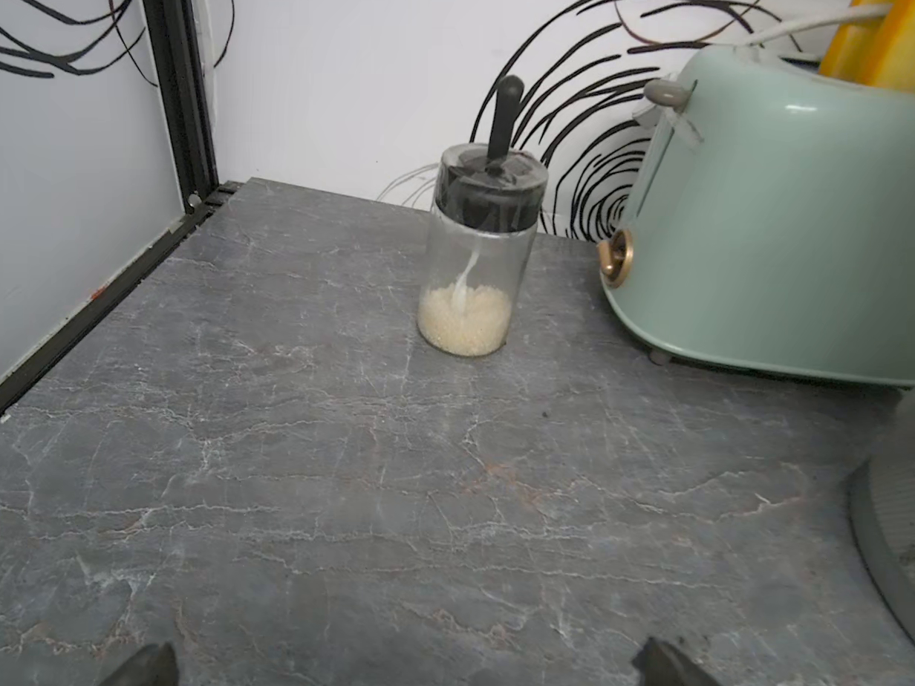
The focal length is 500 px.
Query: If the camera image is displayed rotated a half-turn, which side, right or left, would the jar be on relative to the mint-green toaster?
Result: Right.
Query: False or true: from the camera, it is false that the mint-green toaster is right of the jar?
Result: False.
